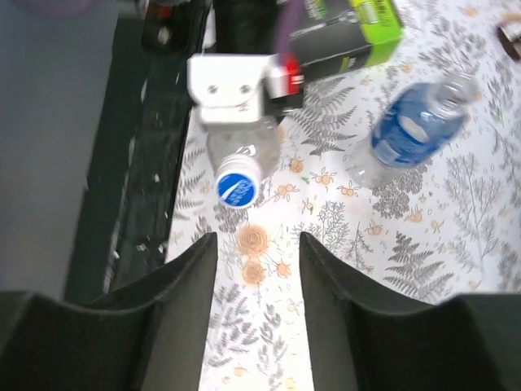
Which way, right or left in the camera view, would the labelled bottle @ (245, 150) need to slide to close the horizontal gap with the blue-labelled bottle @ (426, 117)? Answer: Right.
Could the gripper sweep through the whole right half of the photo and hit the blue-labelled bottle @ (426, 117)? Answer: Yes.
